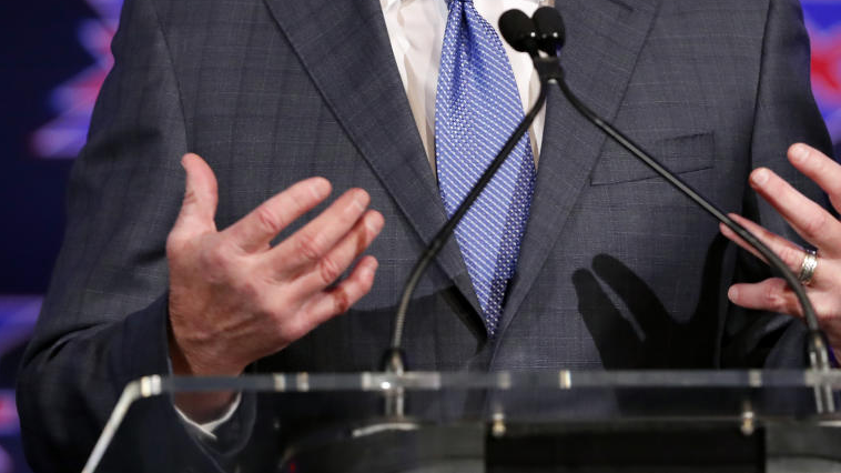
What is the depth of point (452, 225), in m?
5.503
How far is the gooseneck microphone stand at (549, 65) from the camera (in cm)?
554.9
